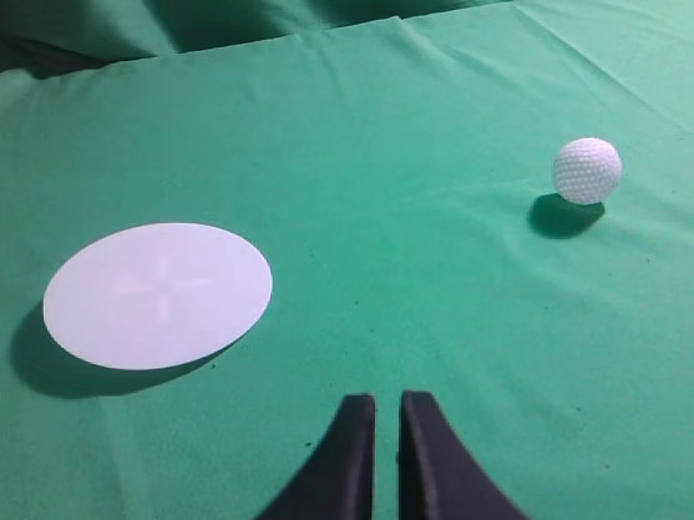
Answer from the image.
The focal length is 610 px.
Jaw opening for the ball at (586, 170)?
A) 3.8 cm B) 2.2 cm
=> A
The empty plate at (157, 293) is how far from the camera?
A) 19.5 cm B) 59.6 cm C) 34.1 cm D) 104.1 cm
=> C
